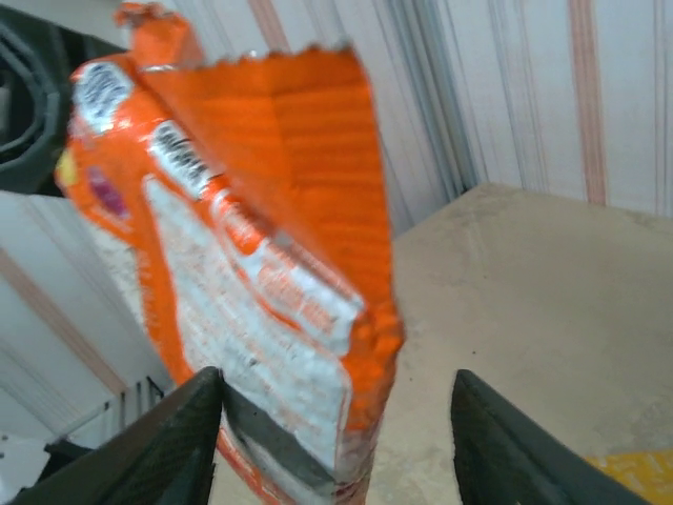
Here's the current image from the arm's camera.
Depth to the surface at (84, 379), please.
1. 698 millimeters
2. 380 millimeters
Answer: 1.
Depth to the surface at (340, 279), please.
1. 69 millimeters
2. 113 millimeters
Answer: 1.
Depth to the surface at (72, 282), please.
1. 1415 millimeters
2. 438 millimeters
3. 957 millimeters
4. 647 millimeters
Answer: 4.
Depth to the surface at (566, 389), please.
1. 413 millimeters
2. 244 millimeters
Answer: 1.
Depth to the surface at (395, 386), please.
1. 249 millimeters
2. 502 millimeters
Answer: 2.
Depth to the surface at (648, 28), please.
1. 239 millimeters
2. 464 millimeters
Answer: 2.
